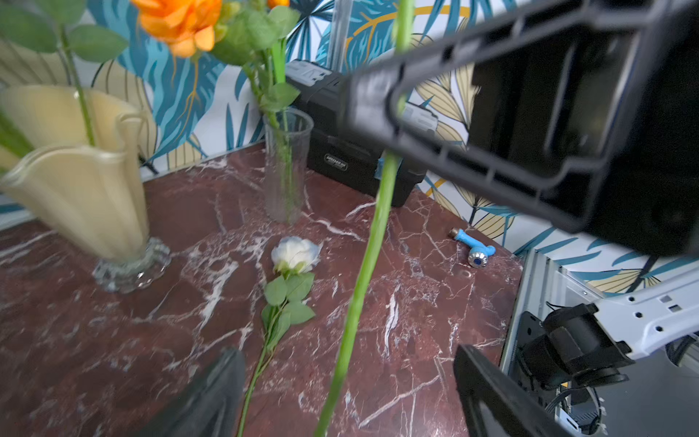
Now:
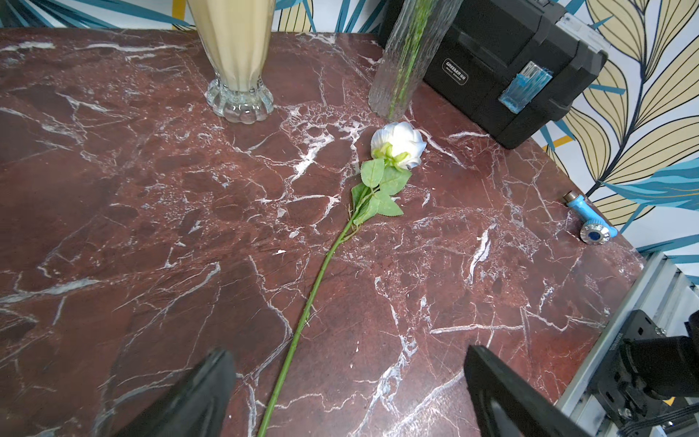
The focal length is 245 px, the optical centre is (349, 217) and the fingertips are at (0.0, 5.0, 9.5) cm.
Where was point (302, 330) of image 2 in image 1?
out of view
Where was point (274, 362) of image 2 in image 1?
out of view
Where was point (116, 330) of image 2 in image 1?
out of view
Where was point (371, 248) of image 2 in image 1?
[290, 365]
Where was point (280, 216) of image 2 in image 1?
[192, 375]
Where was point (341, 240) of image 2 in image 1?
[258, 372]
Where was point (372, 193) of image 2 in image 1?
[281, 309]
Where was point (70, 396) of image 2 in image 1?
out of view
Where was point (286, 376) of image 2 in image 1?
out of view
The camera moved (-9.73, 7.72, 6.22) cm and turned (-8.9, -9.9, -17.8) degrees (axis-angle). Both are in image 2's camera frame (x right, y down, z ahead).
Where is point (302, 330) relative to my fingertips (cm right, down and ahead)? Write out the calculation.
Match in image 1: out of view, so can't triangulate
Estimated depth ≈ 25.4 cm
Right of the camera ≈ -4.8 cm
Down from the camera ≈ 11.0 cm
From the fingertips = (right, down, depth) − fingertips = (-4.8, 11.0, 25.4) − (0.0, 5.0, 9.5) = (-4.8, 6.0, 15.9) cm
Between the fingers? no
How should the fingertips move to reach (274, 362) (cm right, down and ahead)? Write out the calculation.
Match in image 1: out of view, so can't triangulate
Estimated depth ≈ 23.4 cm
Right of the camera ≈ -7.2 cm
Down from the camera ≈ 13.0 cm
From the fingertips = (right, down, depth) − fingertips = (-7.2, 13.0, 23.4) − (0.0, 5.0, 9.5) = (-7.2, 8.0, 13.9) cm
Between the fingers? no
